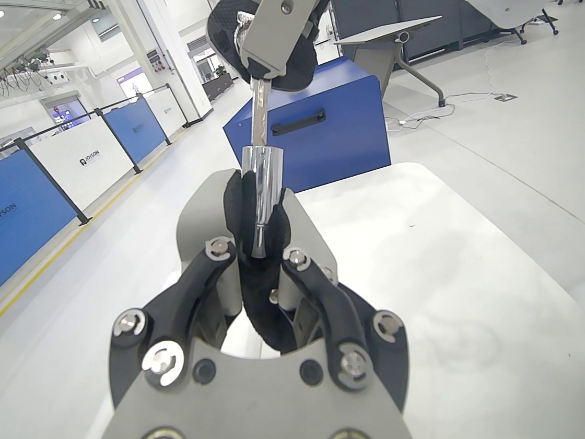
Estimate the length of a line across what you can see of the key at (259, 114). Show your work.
Physical size ~ 3.1 cm
Edge pixels: (259, 145), (261, 79)
Apparent size = sqrt((261 - 259)**2 + (145 - 79)**2) = 66 px
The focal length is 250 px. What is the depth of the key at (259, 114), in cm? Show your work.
Distance from the camera = focal length * physical size / apparent size = 250 * 3.1 / 66 = 11.7 cm
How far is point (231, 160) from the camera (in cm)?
304.7
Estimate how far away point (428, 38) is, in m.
3.352
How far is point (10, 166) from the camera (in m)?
2.470
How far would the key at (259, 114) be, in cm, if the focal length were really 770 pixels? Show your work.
Distance from the camera = focal length * physical size / apparent size = 770 * 3.1 / 66 = 36.2 cm
